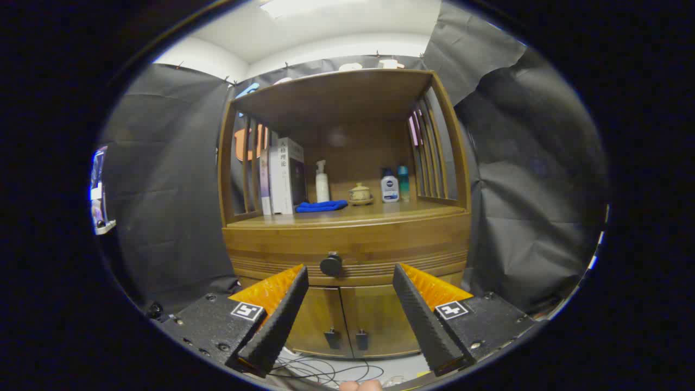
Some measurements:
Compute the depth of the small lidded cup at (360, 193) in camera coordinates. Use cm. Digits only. 58.3
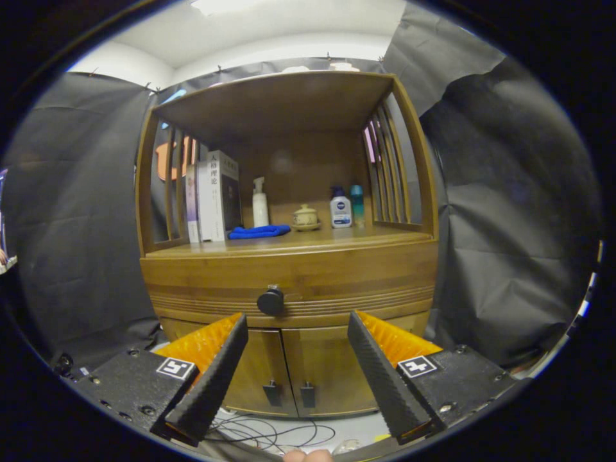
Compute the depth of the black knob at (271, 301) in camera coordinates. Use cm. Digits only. 26.8
